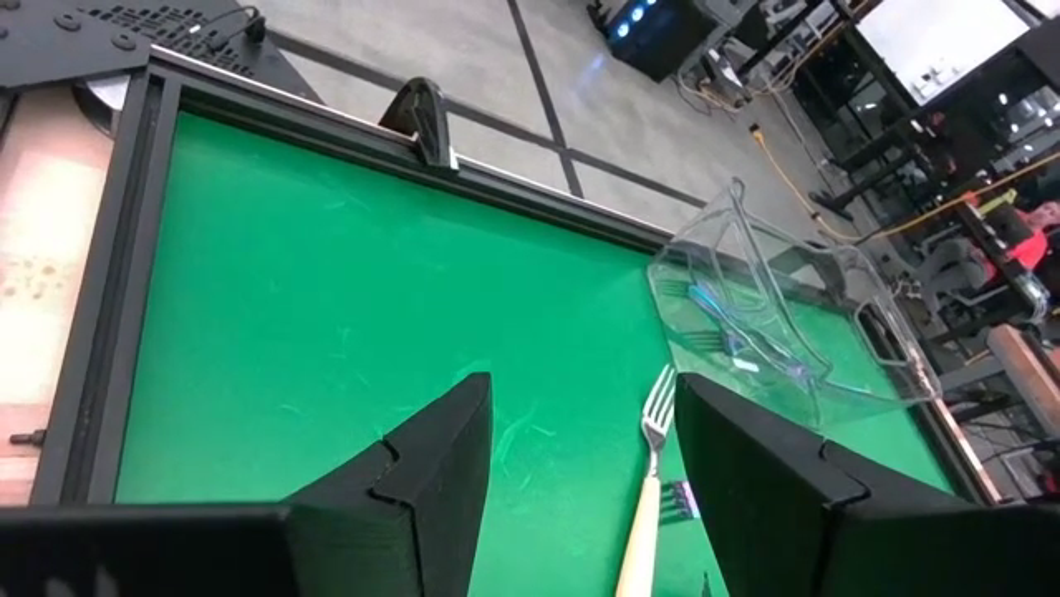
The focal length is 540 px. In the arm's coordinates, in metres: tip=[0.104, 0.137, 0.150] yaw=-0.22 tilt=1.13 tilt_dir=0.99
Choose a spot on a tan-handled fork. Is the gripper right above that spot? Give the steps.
Tan-handled fork: pixel (638, 563)
Spot straight below the gripper: (325, 552)
Offset right in the image ≈ 0.167 m
Offset up in the image ≈ 0.016 m, ignoring height (the point only appears below the landing spot because of the viewpoint)
Image right, in the arm's axes = (cos(yaw), sin(yaw)) = (cos(-0.22), sin(-0.22)) = (0.976, -0.218)
Image up, in the arm's axes = (-sin(yaw), cos(yaw)) = (0.218, 0.976)
Move = offset right × image right + offset up × image up = 0.167 × (0.976, -0.218) + 0.016 × (0.218, 0.976) = (0.166, -0.021) m
Goal = tip + move = (0.104, 0.137) + (0.166, -0.021) = (0.270, 0.116) m
Distance to move = √(0.166² + (-0.021)²) = 0.167 m
Lined up (within 0.02 m)? 0.167 ≥ 0.02, so no
